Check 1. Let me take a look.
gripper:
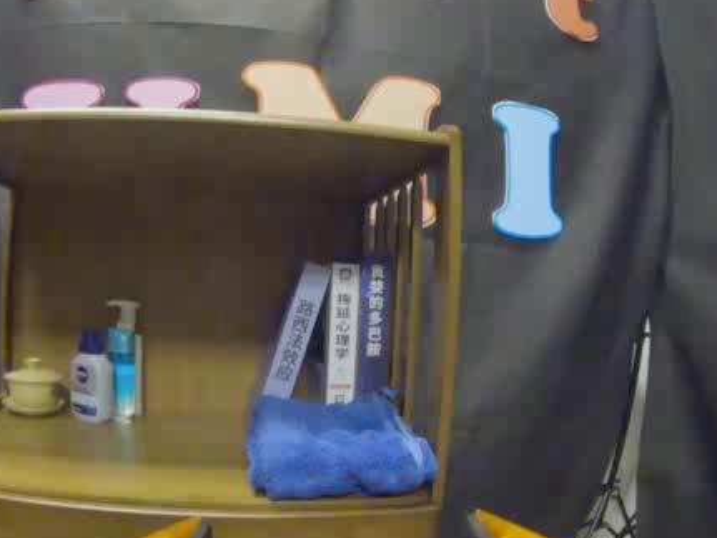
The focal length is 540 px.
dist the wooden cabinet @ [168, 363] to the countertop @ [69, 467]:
30.8 cm
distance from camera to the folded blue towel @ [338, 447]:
45.9 cm
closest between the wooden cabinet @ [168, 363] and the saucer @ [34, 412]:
the saucer
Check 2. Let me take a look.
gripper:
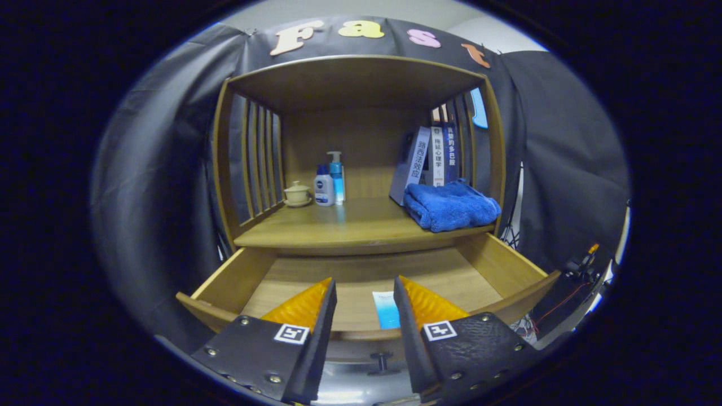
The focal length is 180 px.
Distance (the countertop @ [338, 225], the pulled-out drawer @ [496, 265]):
33.7 cm
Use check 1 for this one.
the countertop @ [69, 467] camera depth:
46.6 cm
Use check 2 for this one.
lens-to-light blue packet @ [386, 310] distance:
27.7 cm
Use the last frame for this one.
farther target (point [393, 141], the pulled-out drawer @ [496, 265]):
point [393, 141]
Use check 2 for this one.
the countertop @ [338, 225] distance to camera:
37.1 cm
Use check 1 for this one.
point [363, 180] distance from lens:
69.8 cm
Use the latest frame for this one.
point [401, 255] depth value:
46.4 cm
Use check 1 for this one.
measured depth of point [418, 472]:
45.1 cm
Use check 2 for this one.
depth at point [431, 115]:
56.0 cm
